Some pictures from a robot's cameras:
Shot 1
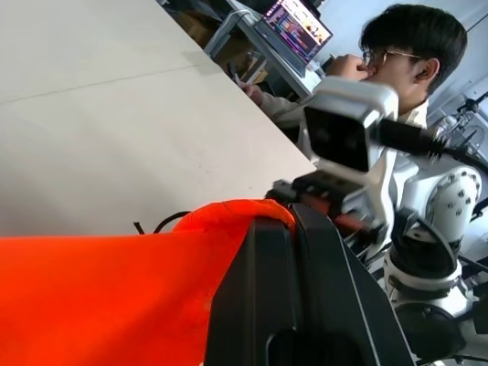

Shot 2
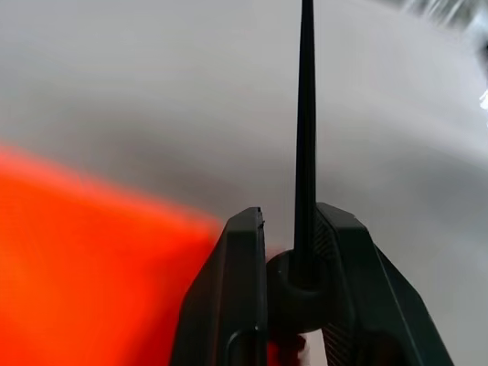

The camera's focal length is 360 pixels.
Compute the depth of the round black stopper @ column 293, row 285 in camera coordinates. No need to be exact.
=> About 8 cm.
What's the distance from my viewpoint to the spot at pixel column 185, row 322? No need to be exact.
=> About 6 cm.
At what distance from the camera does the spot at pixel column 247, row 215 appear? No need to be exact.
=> About 8 cm.
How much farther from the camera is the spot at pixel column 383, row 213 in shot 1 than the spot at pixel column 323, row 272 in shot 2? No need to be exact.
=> 13 cm.
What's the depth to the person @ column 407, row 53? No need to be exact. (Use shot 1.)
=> About 84 cm.
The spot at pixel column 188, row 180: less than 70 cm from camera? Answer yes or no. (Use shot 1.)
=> Yes.
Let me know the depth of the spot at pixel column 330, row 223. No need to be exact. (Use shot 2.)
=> About 8 cm.
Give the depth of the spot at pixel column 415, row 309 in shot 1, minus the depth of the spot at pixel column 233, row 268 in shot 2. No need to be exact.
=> 25 cm.
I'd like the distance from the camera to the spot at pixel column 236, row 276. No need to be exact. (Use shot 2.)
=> About 7 cm.
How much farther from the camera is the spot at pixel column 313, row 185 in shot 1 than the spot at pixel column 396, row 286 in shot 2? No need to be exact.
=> 15 cm.
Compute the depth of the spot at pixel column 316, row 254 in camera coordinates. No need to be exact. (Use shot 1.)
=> About 7 cm.
